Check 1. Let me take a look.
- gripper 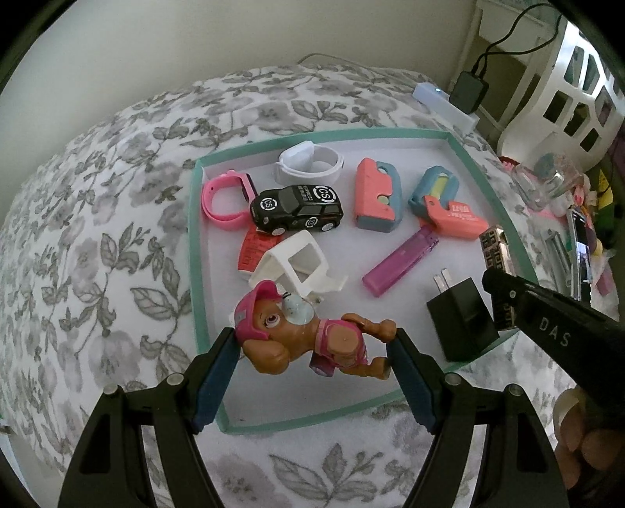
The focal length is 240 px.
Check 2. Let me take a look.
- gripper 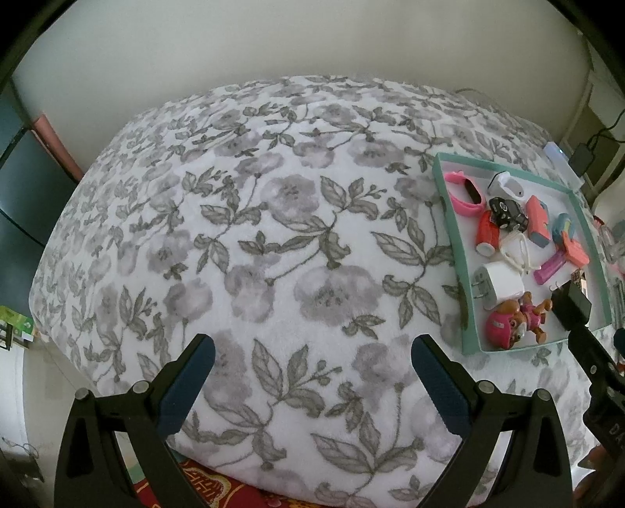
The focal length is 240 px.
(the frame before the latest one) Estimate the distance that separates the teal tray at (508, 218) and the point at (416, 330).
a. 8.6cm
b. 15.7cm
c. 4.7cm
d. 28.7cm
b
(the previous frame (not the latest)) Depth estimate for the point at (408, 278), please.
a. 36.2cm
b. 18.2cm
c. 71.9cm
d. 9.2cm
b
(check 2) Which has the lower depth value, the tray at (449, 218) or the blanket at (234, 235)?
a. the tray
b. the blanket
a
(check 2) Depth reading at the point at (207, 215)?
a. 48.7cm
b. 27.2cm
b
